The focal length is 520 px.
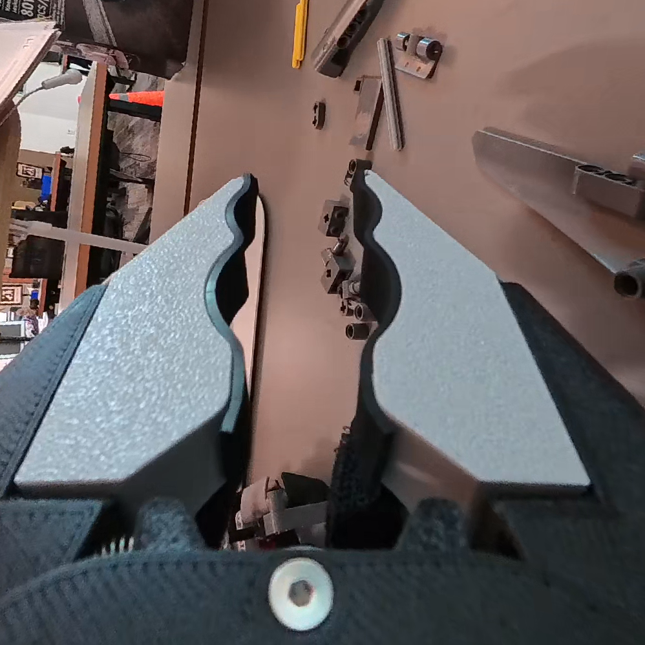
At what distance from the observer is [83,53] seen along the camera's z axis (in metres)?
0.52

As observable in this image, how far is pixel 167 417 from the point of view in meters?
0.07

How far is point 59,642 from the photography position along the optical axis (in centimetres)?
5.1

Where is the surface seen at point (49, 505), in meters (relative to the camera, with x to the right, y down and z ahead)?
(-0.032, 0.020, 0.064)

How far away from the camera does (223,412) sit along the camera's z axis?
7.3cm

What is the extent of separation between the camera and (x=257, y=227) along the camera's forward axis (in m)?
0.33

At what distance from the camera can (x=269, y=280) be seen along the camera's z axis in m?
0.33

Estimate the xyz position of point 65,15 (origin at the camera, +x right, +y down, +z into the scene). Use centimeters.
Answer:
(-25.7, -30.6, 46.3)

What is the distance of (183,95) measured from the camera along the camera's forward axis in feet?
1.73

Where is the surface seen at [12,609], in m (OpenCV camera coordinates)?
(-0.029, 0.026, 0.053)

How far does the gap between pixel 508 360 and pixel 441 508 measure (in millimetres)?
27

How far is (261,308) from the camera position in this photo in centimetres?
33.5

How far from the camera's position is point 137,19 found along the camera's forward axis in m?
0.49
